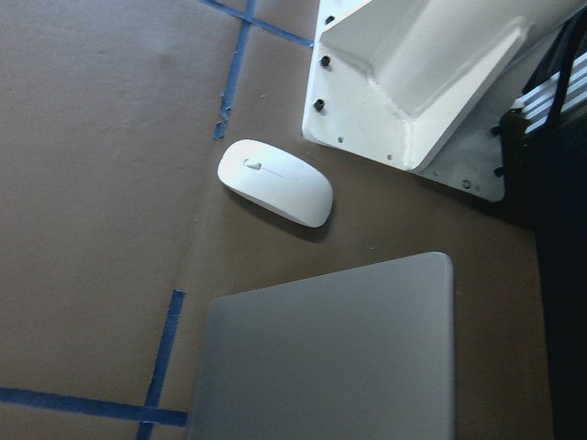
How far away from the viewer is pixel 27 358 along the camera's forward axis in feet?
0.943

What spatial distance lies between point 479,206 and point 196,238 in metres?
0.329

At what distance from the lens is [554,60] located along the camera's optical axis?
0.513 m

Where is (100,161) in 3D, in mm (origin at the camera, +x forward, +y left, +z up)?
(351, 159, 50)

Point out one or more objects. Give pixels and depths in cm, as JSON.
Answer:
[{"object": "pedestal", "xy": [371, 115], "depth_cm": 47.2}]

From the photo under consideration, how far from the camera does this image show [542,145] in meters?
0.537

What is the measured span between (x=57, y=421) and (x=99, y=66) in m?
0.289

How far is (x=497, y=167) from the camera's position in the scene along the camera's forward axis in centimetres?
52.6

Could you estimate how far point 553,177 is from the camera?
519mm

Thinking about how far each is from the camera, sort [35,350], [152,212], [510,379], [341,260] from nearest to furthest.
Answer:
[35,350], [152,212], [341,260], [510,379]

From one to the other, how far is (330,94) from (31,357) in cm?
35.8

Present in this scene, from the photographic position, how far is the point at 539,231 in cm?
51.4

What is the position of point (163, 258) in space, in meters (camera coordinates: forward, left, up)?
(0.344, 0.105, -0.029)

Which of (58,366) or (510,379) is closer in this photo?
(58,366)

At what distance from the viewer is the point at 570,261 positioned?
0.477 metres

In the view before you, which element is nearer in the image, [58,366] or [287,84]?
[58,366]

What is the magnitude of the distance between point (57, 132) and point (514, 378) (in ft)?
1.587

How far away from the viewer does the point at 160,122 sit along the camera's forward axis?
384mm
